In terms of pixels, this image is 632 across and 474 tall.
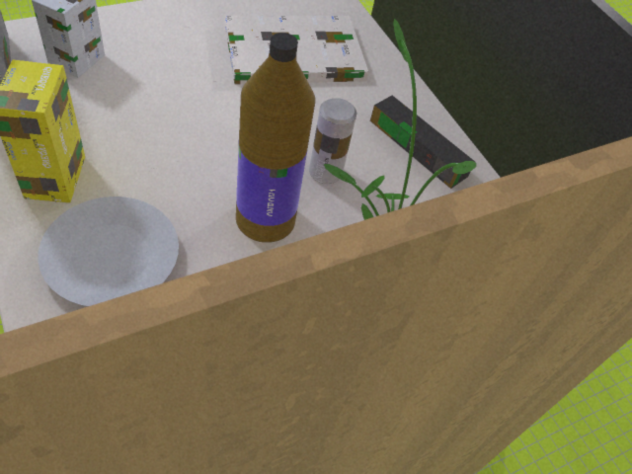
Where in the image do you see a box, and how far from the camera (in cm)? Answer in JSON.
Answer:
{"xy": [40, 130], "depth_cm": 78.5}

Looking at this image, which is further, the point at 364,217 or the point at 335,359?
the point at 364,217

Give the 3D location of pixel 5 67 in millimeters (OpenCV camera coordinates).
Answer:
(-477, -260, 972)

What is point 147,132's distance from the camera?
0.998m

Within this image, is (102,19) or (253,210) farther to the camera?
(102,19)

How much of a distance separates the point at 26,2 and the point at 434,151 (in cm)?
178.5

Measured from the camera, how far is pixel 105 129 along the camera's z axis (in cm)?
99.0

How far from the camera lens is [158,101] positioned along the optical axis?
1042 mm

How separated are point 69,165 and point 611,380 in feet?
4.509

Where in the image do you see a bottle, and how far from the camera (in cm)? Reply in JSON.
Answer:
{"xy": [273, 143], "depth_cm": 74.2}

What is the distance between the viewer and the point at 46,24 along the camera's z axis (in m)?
0.986

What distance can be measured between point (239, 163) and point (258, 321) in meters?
0.510

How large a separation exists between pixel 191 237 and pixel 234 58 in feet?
1.223

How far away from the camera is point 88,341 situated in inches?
10.77

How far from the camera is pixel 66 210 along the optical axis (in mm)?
868

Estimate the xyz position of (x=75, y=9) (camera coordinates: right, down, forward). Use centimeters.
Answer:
(-36.9, -34.9, 97.1)

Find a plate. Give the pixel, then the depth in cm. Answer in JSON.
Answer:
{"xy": [108, 250], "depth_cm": 85.7}

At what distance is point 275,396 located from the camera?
425 millimetres

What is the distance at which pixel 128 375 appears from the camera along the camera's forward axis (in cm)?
30.8

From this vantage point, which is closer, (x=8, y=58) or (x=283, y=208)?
(x=283, y=208)
